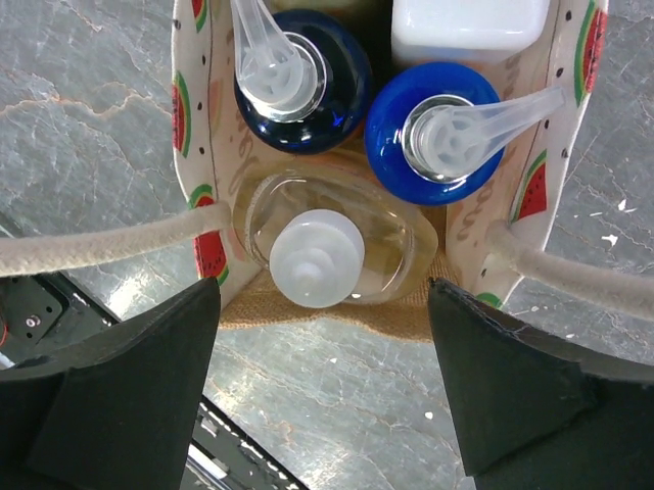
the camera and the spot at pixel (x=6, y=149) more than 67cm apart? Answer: No.
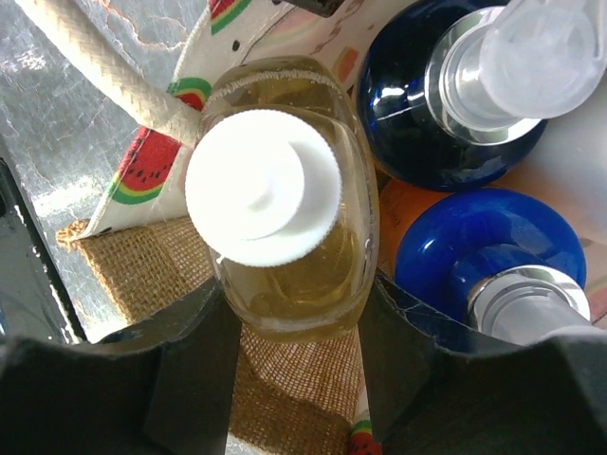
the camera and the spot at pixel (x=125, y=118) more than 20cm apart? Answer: Yes.
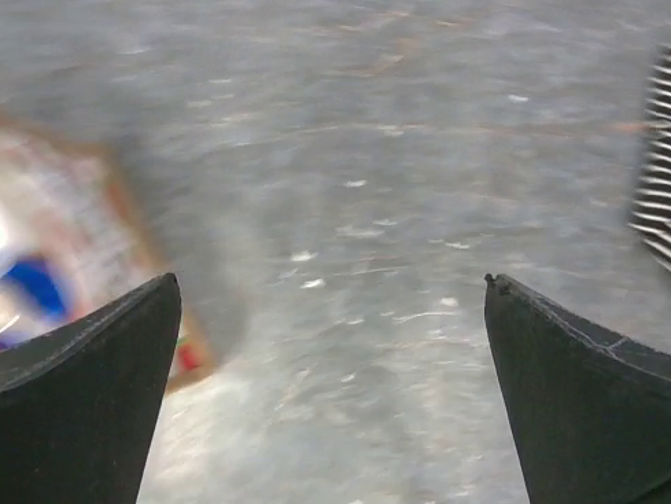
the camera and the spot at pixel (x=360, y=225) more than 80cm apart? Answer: No.
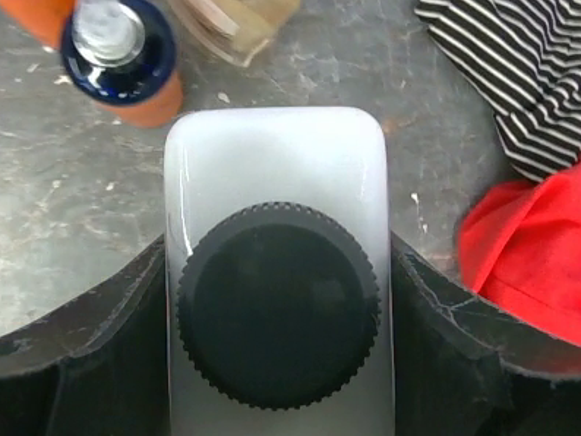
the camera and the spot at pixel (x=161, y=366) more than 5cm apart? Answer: Yes.
